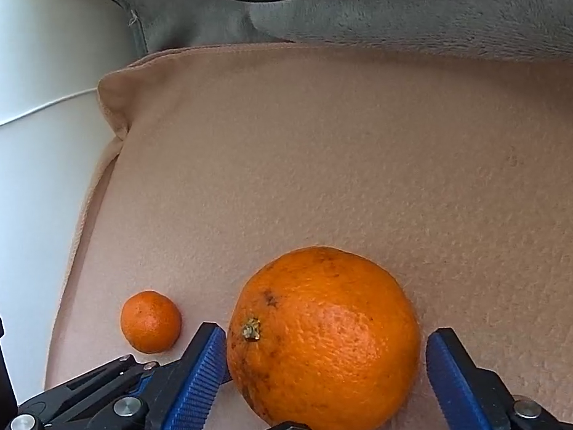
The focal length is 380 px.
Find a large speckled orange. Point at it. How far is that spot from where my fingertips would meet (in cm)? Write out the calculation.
Where the fingertips would meet: at (324, 339), depth ~ 12.9 cm
Large speckled orange: at (324, 328), depth ~ 10.8 cm
Forward = object depth - fingertip depth = 10.8 - 12.9 = -2.1 cm
Right of the fingertips ~ 0.0 cm
Down from the fingertips ~ -0.9 cm
Total distance = sqrt(forward**2 + right**2 + down**2) = sqrt((-2.1)**2 + 0.0**2 + (-0.9)**2) = 2.3 cm
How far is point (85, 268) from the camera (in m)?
0.281
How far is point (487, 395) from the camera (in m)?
0.079
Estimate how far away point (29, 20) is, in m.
0.189
